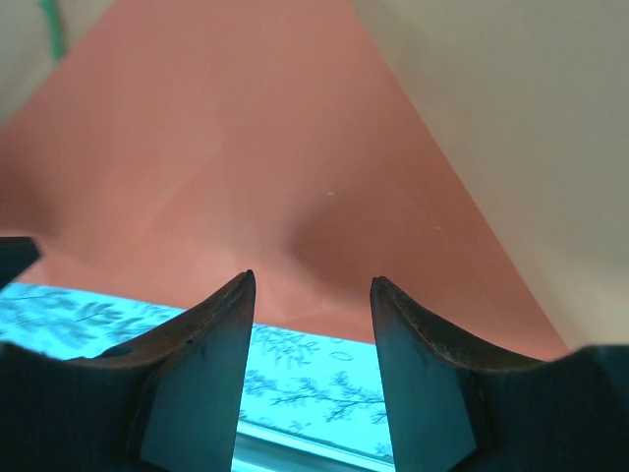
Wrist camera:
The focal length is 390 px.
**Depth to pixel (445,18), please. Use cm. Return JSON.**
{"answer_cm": 15.3}

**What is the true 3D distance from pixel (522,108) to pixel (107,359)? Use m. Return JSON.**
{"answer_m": 0.171}

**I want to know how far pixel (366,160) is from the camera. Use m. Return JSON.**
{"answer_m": 0.174}

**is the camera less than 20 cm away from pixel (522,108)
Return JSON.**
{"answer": true}

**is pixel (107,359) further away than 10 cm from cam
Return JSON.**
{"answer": false}

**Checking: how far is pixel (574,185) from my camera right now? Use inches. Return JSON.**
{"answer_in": 6.5}

